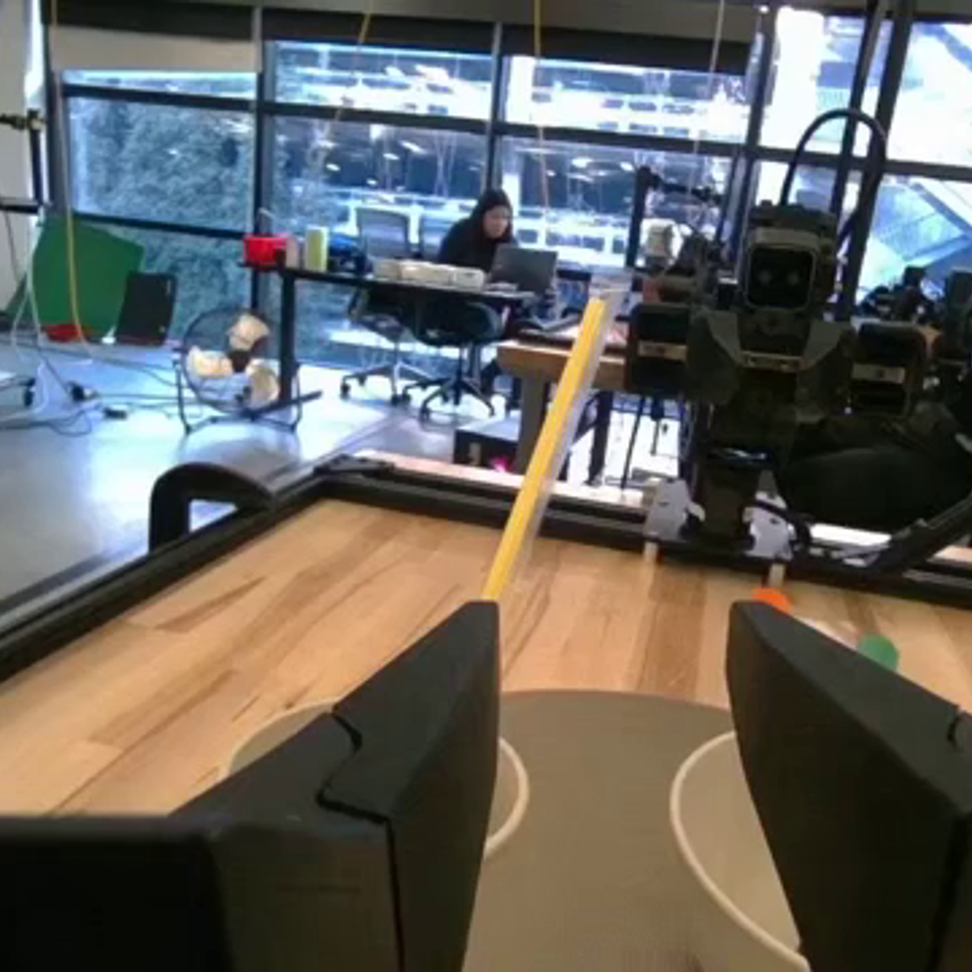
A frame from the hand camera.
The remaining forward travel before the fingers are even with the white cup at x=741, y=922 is 10 centimetres.
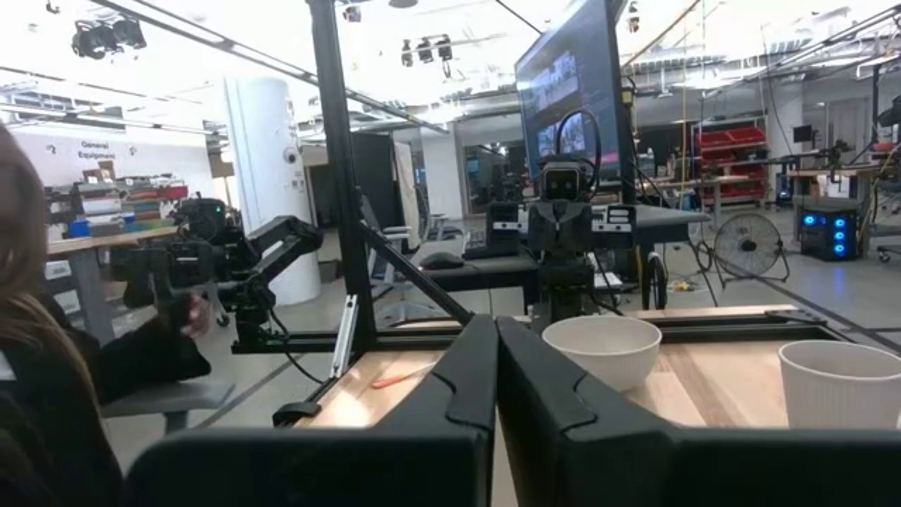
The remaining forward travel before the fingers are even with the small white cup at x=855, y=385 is 19 centimetres.
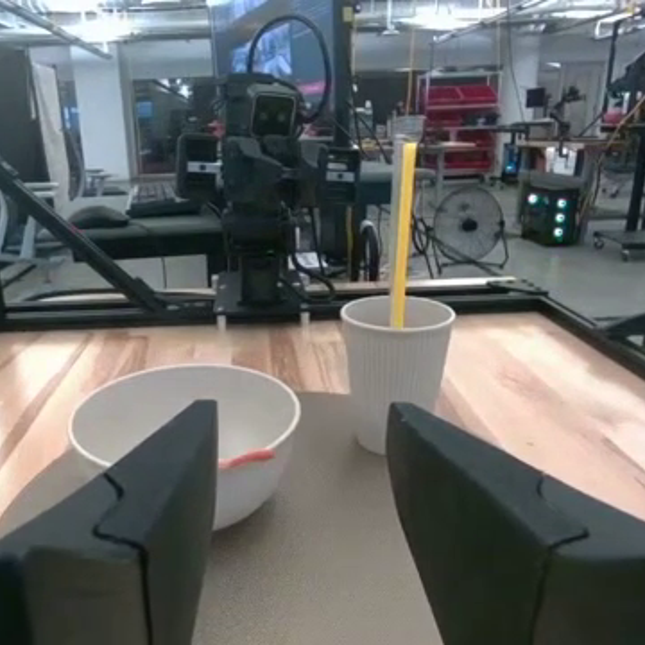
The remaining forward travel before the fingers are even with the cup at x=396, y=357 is 27 centimetres.
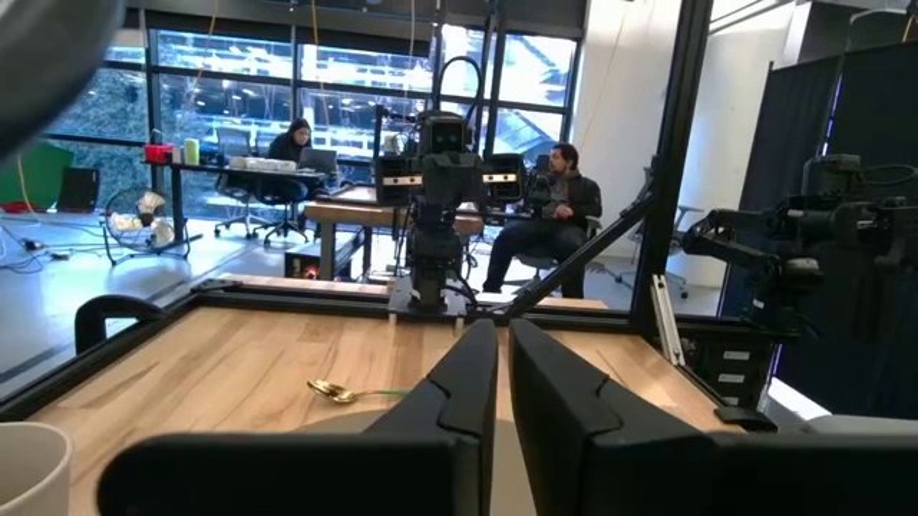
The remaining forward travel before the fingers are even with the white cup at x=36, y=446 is 10 centimetres.
